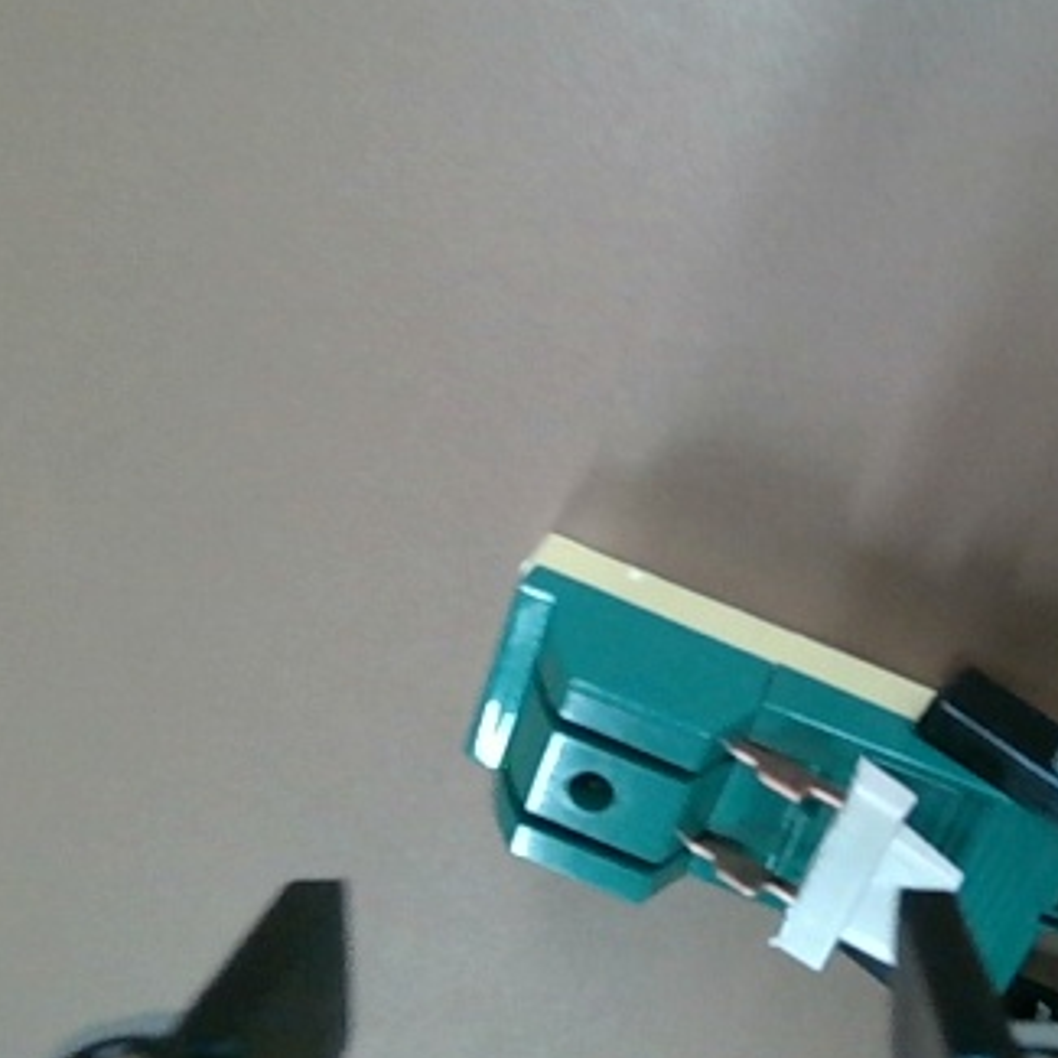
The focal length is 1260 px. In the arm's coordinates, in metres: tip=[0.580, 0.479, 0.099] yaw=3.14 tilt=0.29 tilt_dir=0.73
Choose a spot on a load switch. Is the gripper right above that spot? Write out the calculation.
Load switch: at (688, 756)
Going straight down, the gripper lands at: (736, 685)
Gap right in the picture: about -0.006 m
Gap up in the picture: about -0.008 m
Picture right, in the arm's axes = (cos(yaw), sin(yaw)) = (cos(3.14), sin(3.14)) = (-1.000, 0.002)
Picture up, in the arm's axes = (-sin(yaw), cos(yaw)) = (-0.002, -1.000)
Move = gap right * picture right + gap up * picture up = -0.006 * (-1.000, 0.002) + (-0.008) * (-0.002, -1.000) = (0.006, 0.008) m
New position = tip + move = (0.580, 0.479) + (0.006, 0.008) = (0.586, 0.487) m
Length of the move = sqrt(0.006^2 + 0.008^2) = 0.010 m
Lined up (within 0.02 m)? 0.010 < 0.02, so yes
